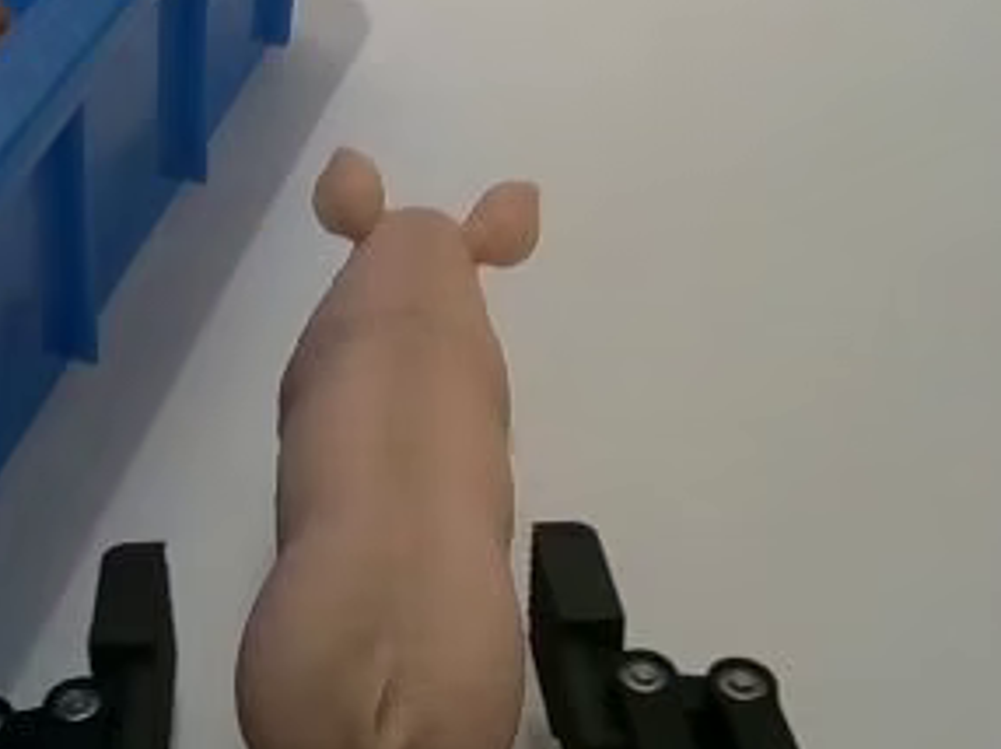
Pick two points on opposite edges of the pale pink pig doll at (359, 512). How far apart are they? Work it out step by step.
Actual span ≈ 2.9 cm
Edges: (276, 509), (511, 518)
Apparent span = √((511 − 276)² + (518 − 509)²) = 235 px
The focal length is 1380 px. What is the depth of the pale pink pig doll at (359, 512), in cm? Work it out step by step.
Distance from the camera = focal length × actual span ÷ apparent span = 1380 × 2.9 ÷ 235 = 17.0 cm
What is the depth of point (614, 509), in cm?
21.8
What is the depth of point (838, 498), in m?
0.225
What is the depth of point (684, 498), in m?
0.221
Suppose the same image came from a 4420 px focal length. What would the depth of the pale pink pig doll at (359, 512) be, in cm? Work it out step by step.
Distance from the camera = focal length × actual span ÷ apparent span = 4420 × 2.9 ÷ 235 = 54.5 cm
